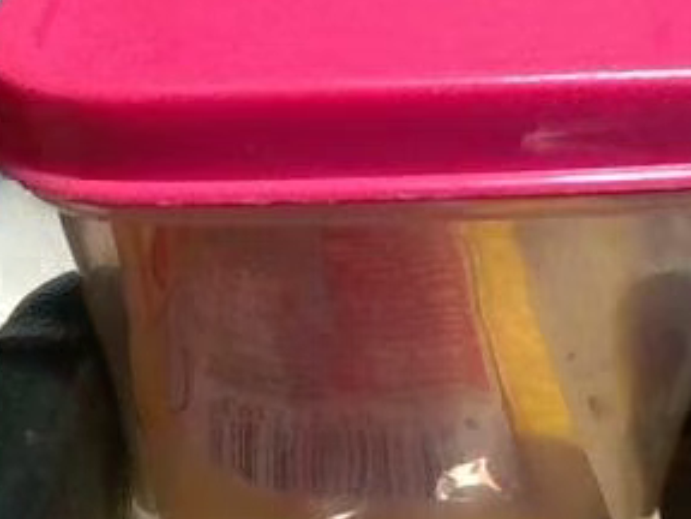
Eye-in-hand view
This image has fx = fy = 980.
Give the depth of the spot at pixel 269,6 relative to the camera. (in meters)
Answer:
The range from the camera to the spot at pixel 269,6 is 0.072 meters.
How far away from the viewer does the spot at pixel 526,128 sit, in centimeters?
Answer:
The range from the camera to the spot at pixel 526,128 is 6.2 centimeters.
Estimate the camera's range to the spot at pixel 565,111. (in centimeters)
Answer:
Seen from the camera, the spot at pixel 565,111 lies at a depth of 6.1 centimeters.
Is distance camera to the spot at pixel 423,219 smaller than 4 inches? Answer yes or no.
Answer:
yes
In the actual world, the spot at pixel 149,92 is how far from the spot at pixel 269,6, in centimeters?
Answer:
The segment joining the spot at pixel 149,92 and the spot at pixel 269,6 has a length of 1.6 centimeters.
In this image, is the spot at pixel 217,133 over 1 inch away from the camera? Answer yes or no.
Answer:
yes
